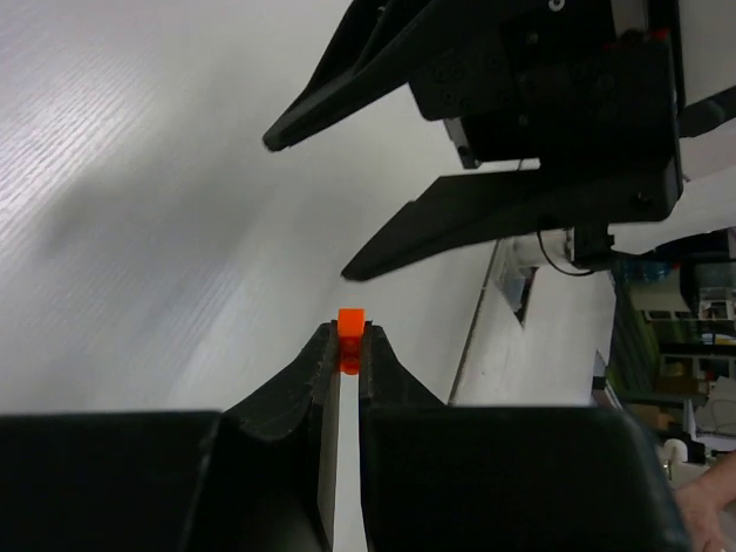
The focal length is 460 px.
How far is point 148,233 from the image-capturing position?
28.0cm

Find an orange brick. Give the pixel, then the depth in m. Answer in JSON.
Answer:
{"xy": [348, 320], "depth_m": 0.141}

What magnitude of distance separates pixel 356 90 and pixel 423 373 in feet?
1.277

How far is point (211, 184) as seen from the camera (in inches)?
12.35

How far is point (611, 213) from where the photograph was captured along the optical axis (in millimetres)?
173

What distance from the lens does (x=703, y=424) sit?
292.7cm

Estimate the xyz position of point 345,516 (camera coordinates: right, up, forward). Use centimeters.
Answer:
(-2.0, -20.7, 39.3)

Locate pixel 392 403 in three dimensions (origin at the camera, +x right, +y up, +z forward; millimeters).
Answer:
(4, -23, 83)

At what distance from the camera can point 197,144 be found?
1.009 feet

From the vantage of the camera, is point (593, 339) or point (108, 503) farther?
point (593, 339)

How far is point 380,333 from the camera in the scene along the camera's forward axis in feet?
0.438

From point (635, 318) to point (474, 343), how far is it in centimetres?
493.8

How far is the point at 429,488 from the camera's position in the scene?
0.030 metres

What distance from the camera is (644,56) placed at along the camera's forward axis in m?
0.146

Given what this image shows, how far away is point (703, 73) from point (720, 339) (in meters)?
5.923

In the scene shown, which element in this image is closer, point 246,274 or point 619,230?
point 246,274

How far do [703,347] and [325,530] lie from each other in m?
6.038

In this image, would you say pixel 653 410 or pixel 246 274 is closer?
pixel 246 274
